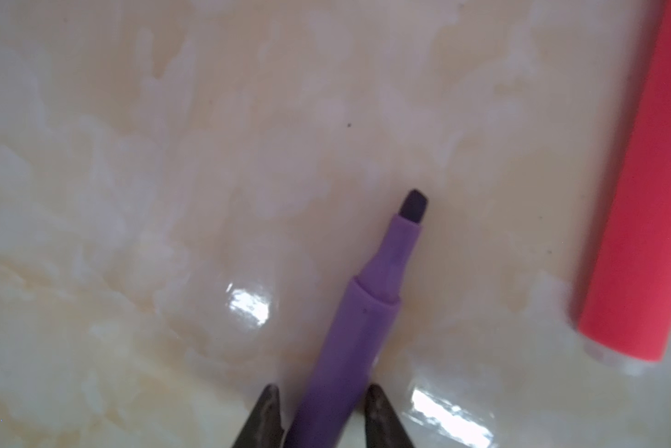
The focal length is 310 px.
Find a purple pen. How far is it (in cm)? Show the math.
Pixel: (369, 306)
Opposite edges: (325, 338), (376, 358)
Span in the image = sqrt((376 - 325)^2 + (358 - 338)^2) = 55 px
Actual span ≈ 1.5 cm
Distance = focal length * actual span / span in the image = 310 * 1.5 / 55 = 8.5 cm
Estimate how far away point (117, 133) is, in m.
0.089
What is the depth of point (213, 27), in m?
0.081
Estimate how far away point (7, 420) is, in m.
0.114
